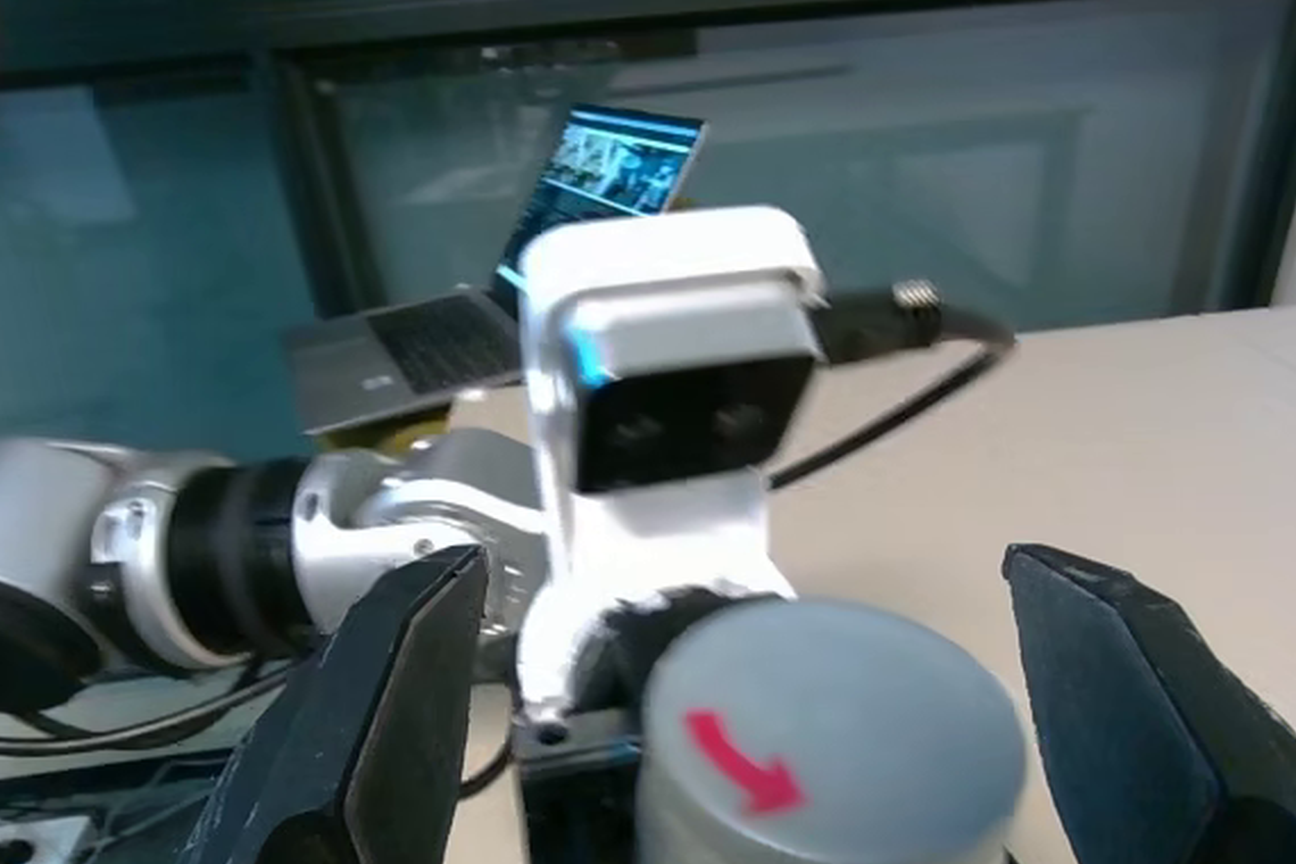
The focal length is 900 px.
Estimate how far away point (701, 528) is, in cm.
20.2
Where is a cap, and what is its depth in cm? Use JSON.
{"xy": [835, 742], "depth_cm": 11.6}
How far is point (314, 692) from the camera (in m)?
0.089
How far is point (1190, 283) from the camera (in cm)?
129.6
